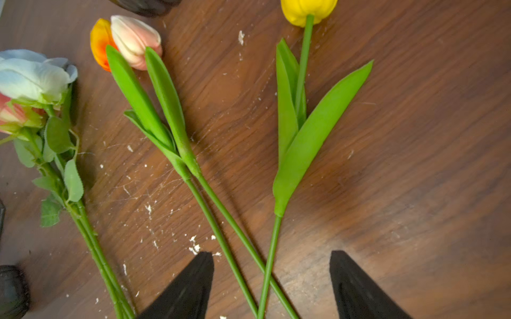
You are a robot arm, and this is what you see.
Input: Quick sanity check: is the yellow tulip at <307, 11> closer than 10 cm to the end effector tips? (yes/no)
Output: no
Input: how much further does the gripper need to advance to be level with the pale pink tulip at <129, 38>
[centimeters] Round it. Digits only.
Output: 12
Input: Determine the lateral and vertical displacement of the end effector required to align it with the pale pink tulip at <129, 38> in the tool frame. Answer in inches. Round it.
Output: 5 left, then 4 up
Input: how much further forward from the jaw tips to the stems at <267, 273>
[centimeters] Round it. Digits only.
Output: 3
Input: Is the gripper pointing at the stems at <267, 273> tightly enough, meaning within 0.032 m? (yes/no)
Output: no
